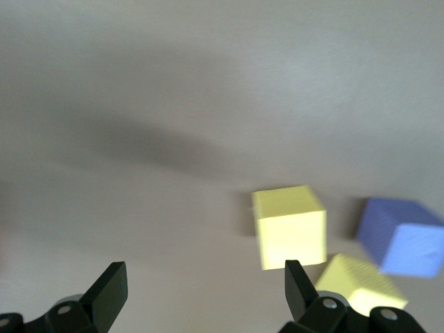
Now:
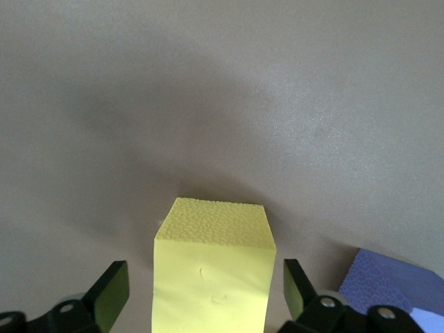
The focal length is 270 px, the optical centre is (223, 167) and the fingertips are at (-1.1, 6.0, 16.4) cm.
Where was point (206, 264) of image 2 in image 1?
[291, 227]
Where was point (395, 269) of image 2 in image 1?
[391, 205]
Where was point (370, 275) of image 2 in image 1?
[376, 212]
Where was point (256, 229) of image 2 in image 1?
[309, 202]
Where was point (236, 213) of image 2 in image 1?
[294, 194]
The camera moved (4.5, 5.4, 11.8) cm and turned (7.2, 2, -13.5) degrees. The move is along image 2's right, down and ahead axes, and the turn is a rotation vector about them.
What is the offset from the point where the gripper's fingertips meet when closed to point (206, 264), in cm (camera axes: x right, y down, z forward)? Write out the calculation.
In image 1: (291, 227)
Lens distortion: small
Without the rotation = (291, 227) rotated by (-7.2, -2, 13.5) degrees = (263, 277)
Disparity in x = 263 − 206 = 57 px
Pixels from centre = 263 − 223 = 40 px
Depth = (focal length × move right − pixels from centre × move ahead) / disparity = (270 × 4.5 − 40 × 11.8) / 57 = (1215 − 472) / 57 = 743 / 57 = 13.0 cm
Right of the camera = (x − centre x) × depth / focal length = (206 − 223) × 13.0 / 270 = -0.8 cm
Down from the camera = (y − centre y) × depth / focal length = (264 − 167) × 13.0 / 270 = 4.7 cm
Offset = (right, down, depth) − fingertips = (-0.8, 4.7, 13.0) − (-1.1, 6.0, 16.4) = (0.3, -1.3, -3.4) cm
Between the fingers? maybe
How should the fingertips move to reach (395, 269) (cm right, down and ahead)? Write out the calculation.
In image 1: (391, 205)
Lens distortion: small, but there's too little parallax to triangulate reliably
Estimated depth ≈ 17.6 cm
Right of the camera ≈ 11.4 cm
Down from the camera ≈ 6.8 cm
Offset = (right, down, depth) − fingertips = (11.4, 6.8, 17.6) − (-1.1, 6.0, 16.4) = (12.5, 0.8, 1.2) cm
Between the fingers? no
